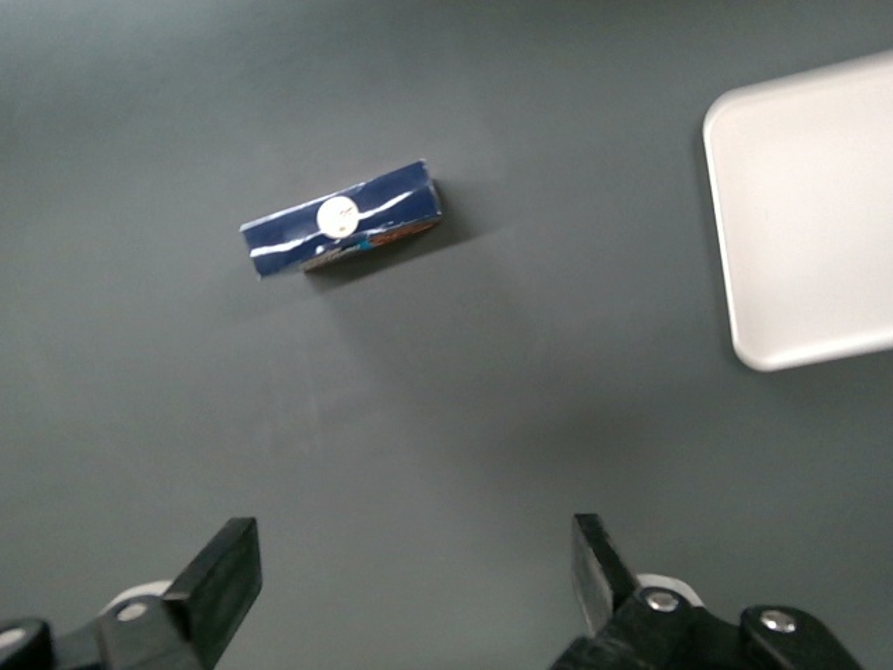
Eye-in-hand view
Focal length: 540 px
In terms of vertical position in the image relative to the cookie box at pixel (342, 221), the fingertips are further down.
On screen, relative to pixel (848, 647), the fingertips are higher.
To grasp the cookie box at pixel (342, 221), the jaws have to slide left.
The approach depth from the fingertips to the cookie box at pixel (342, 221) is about 26.9 cm.
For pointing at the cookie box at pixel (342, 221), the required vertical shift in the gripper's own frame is up.
